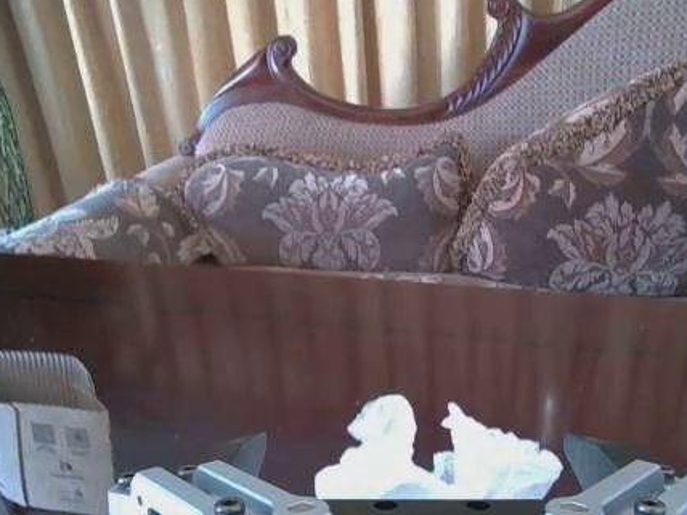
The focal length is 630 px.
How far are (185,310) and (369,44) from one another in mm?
1844

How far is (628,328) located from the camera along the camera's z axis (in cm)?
39.6

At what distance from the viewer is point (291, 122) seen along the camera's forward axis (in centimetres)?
168.3

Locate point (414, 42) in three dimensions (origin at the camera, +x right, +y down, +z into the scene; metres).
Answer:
(0.234, -0.694, 2.067)

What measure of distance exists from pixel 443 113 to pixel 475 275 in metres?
0.47

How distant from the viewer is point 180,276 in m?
0.52

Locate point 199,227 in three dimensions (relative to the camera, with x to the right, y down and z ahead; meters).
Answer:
(-0.347, -0.072, 1.567)

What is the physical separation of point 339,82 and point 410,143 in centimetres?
78.2

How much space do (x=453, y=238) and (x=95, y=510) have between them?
3.996 feet

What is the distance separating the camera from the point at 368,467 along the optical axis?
254mm

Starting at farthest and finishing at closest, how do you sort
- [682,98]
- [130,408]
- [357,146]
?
[357,146] > [682,98] > [130,408]

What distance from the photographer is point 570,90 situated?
1418mm

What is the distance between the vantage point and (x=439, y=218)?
1425 mm

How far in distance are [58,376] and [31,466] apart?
42 mm

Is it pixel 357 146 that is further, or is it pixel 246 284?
pixel 357 146

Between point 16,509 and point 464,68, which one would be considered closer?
point 16,509

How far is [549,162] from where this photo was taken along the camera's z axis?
1284mm

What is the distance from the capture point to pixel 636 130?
1.21m

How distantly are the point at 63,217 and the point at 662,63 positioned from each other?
1.32m

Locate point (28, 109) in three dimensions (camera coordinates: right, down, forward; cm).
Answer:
(-127.8, -59.7, 267.9)

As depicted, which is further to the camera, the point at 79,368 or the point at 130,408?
the point at 130,408

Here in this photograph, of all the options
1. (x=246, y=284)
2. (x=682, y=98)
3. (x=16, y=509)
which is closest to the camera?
(x=16, y=509)

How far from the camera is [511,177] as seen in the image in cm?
131.0
